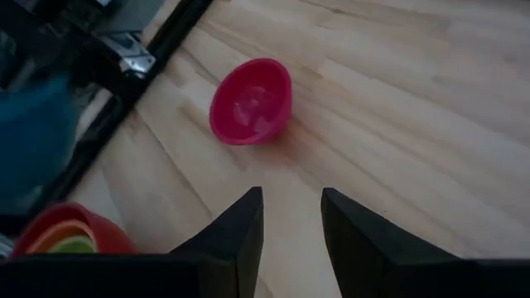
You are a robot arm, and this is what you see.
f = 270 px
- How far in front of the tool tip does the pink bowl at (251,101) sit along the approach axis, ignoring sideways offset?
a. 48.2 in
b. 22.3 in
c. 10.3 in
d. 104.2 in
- c
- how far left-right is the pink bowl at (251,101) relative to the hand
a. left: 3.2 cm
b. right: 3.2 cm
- a
